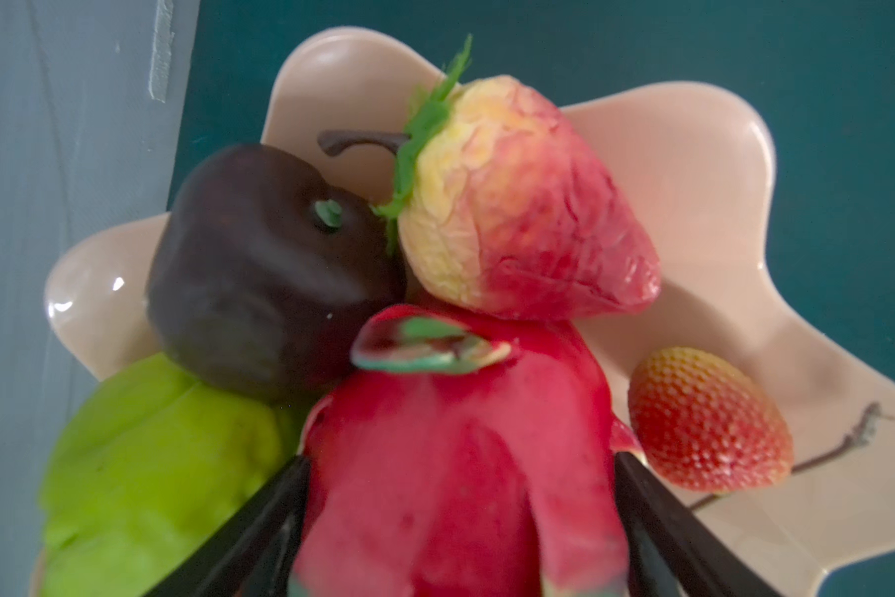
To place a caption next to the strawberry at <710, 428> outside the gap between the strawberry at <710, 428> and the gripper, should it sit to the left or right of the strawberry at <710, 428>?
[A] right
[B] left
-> A
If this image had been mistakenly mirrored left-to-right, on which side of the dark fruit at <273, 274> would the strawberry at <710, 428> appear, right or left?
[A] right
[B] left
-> B
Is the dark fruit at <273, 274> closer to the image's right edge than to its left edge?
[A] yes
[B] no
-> B
